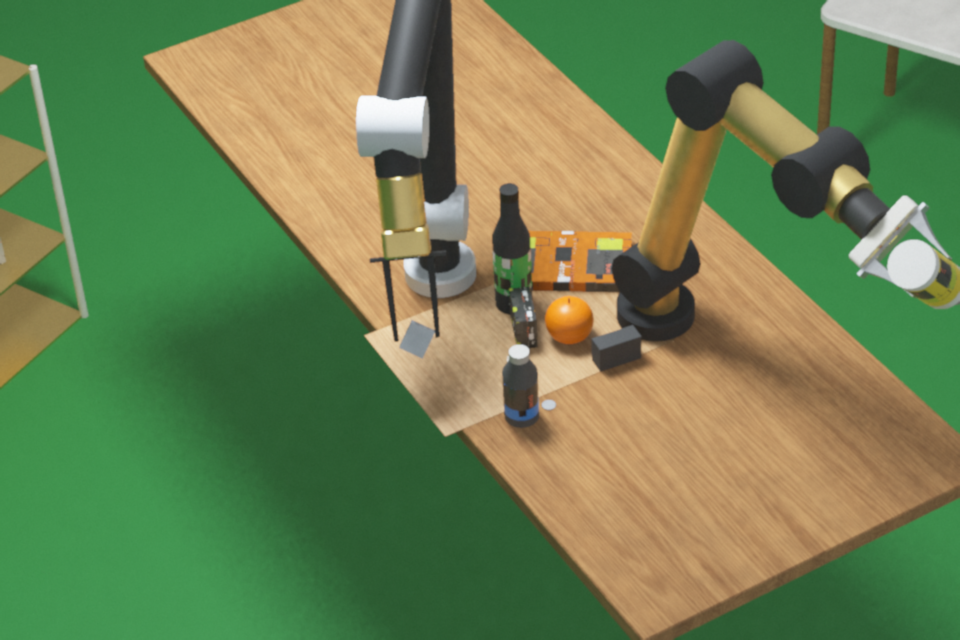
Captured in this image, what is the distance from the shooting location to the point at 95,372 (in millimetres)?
4989

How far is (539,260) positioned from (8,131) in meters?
2.356

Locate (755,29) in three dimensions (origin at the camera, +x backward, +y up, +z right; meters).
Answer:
(-5.866, 0.743, 0.705)

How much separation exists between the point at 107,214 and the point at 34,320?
399mm

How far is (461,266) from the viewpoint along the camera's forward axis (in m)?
3.696

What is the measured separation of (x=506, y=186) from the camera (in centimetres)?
352.8

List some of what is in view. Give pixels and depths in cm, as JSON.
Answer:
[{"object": "bottle", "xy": [925, 274], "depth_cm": 301.2}, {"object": "block", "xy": [417, 339], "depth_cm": 343.1}]

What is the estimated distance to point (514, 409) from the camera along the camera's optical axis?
343.5cm

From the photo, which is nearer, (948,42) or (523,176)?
(523,176)

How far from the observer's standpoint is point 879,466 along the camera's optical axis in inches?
132.43

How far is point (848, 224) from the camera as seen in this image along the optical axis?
10.382 feet

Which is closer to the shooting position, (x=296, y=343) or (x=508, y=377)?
(x=508, y=377)

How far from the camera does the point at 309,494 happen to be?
4680mm

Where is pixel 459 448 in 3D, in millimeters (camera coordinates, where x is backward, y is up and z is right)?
(-4762, -267, -43)

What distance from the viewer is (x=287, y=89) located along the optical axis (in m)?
4.149

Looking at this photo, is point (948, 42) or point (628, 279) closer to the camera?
point (628, 279)

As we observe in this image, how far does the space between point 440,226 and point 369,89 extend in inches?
23.94

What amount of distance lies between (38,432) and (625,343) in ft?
5.818
